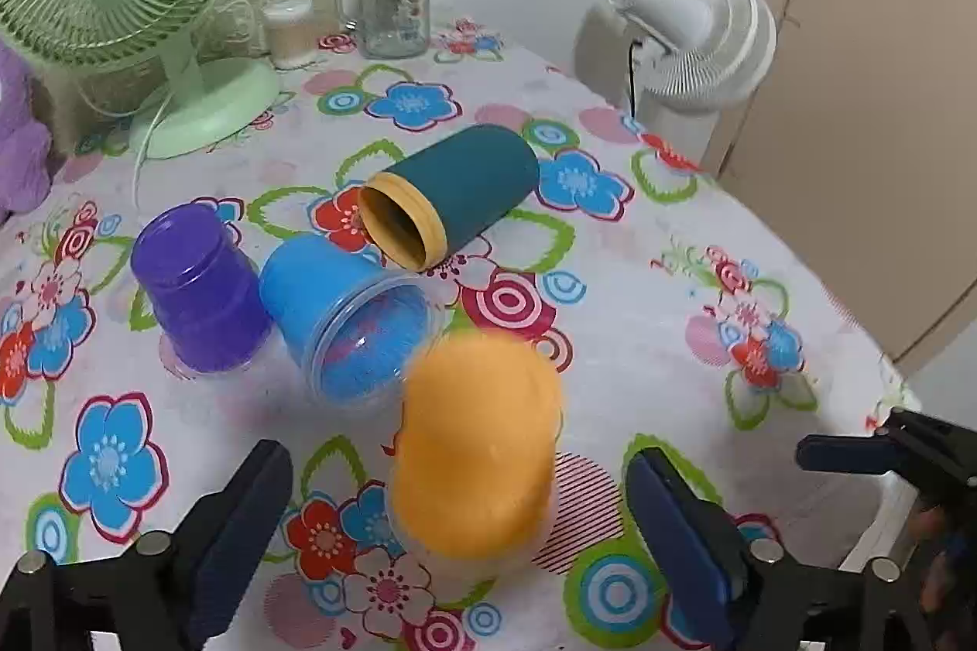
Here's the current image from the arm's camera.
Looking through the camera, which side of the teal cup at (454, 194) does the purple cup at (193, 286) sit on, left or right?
Left.
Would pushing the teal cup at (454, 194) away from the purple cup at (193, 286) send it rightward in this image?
Yes.
